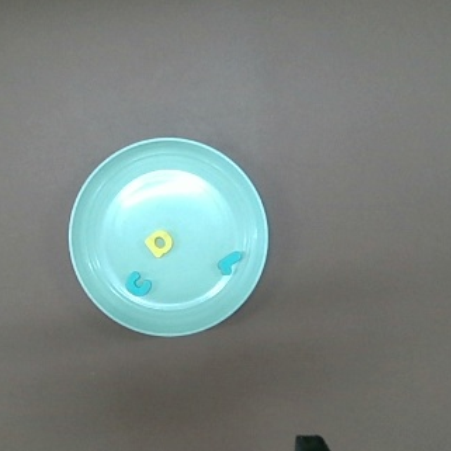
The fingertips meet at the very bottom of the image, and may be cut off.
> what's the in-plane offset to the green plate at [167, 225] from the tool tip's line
Right: 0 inches / up: 2 inches.
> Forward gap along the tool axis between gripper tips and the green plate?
Approx. 16 inches.
